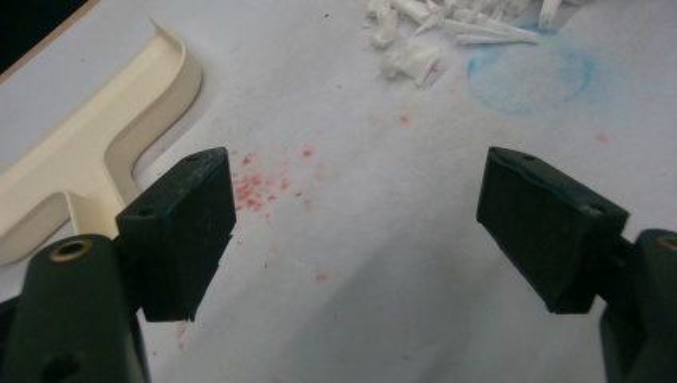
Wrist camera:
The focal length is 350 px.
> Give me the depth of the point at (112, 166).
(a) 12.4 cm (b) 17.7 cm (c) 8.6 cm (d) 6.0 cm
b
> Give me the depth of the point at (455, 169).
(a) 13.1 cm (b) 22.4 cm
a
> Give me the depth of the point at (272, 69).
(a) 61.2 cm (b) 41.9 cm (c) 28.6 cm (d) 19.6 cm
d
